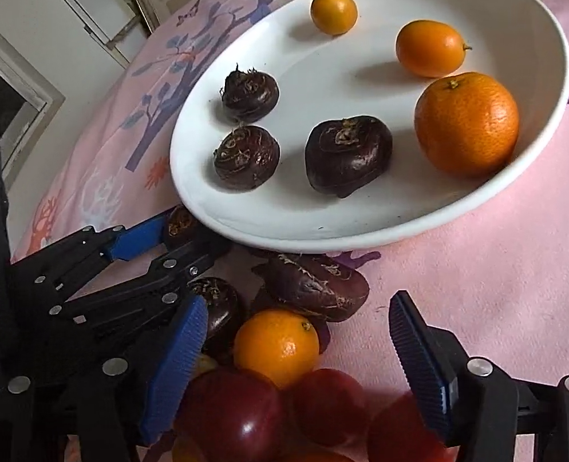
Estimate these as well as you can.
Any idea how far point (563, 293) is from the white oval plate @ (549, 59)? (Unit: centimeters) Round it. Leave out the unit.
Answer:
11
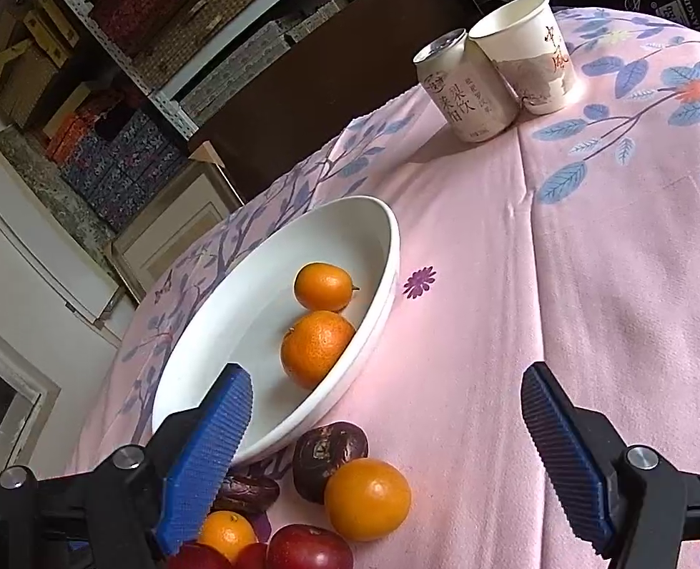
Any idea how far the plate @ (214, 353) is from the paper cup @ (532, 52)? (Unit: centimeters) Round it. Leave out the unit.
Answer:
37
